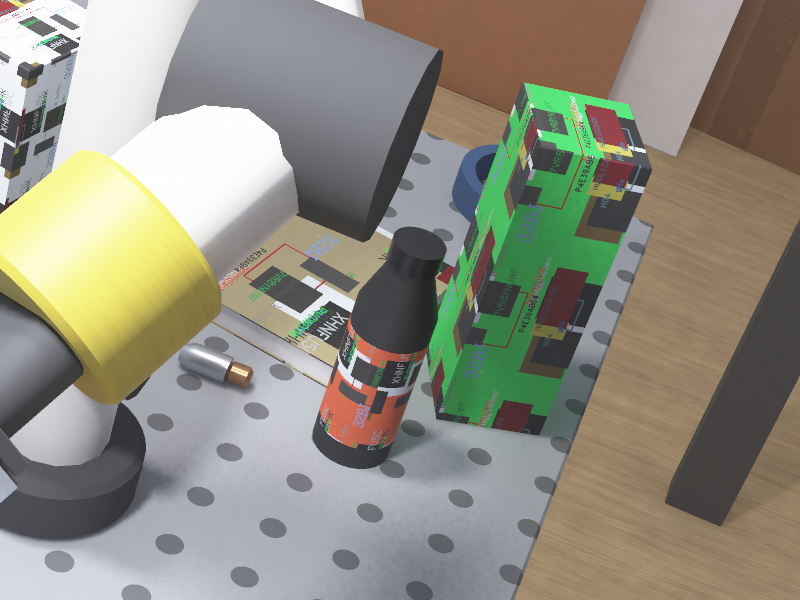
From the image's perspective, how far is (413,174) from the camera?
4.329 ft

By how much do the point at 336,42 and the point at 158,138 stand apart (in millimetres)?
69

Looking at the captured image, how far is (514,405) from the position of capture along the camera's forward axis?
3.594 ft

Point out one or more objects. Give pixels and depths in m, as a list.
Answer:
- box (535, 258): 1.031 m
- plug (215, 365): 1.059 m

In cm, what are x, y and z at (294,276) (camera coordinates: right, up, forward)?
(-6.6, 1.5, 114.6)

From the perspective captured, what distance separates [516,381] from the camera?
3.557 ft

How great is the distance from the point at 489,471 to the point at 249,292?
186 mm

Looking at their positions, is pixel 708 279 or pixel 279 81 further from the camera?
pixel 708 279

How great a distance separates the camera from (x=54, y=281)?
57.9 centimetres

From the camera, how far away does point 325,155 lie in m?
0.614

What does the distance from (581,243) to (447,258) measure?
0.227 metres

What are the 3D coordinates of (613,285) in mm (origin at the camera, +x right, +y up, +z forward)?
(150, 10, 1275)

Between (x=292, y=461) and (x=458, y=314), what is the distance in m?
0.139

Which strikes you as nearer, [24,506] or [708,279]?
[24,506]

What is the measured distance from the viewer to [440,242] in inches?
38.74

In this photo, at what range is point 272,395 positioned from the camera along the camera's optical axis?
3.519 ft

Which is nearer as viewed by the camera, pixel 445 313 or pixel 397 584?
pixel 397 584

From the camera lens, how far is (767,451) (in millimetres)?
2760
